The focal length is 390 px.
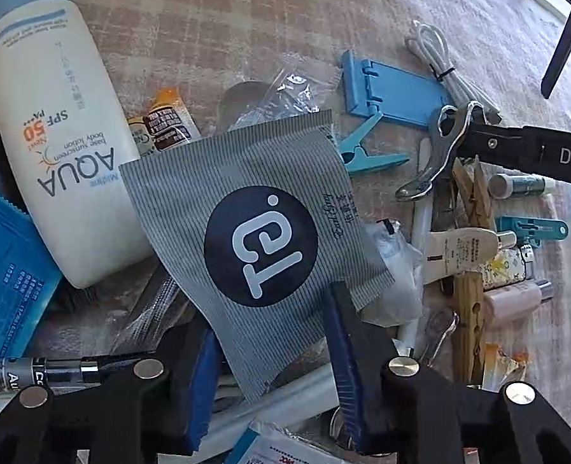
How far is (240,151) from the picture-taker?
10.9 cm

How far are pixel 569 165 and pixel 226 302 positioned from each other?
12.5 centimetres

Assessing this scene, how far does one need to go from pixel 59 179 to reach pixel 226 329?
69 mm

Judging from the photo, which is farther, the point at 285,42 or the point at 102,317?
the point at 285,42

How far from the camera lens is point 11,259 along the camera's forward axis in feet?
0.351

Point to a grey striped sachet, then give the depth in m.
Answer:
(258,231), 0.112 m

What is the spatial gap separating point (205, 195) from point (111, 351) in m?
0.068

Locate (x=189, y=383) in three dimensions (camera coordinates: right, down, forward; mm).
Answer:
(-21, 33, 79)

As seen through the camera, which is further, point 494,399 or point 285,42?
point 285,42

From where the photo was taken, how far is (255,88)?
0.557 feet

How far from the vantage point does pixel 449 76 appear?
213 millimetres

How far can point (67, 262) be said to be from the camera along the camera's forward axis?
0.108 metres

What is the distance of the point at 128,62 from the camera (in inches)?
6.09

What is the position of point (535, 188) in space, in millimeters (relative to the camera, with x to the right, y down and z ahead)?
(170, -25, 225)

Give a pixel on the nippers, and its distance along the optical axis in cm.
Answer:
[431,166], 19.2 cm

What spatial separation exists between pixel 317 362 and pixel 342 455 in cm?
4.1

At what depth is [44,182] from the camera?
106mm

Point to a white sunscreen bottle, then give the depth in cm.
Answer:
[53, 142], 10.8 cm

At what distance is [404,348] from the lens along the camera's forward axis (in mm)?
158

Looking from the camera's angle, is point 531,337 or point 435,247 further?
point 531,337
